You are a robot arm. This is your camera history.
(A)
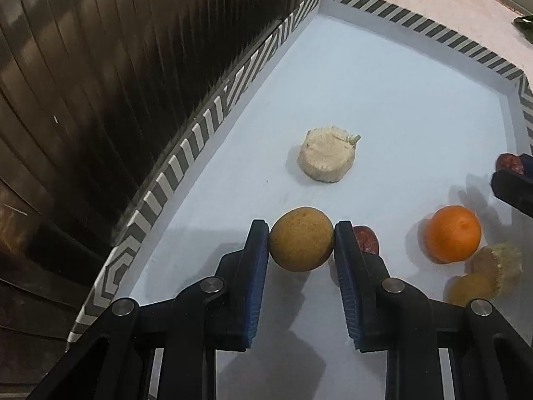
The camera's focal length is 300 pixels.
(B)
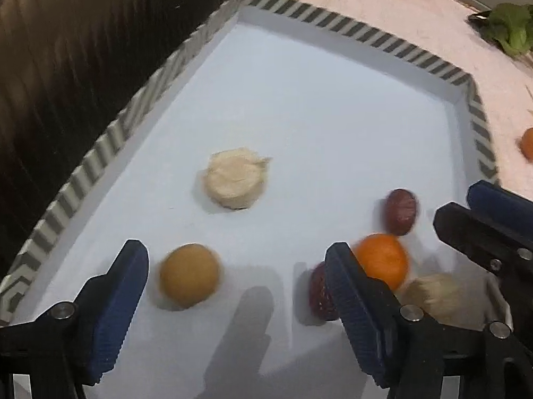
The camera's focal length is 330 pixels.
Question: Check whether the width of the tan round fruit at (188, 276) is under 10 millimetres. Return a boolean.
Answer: False

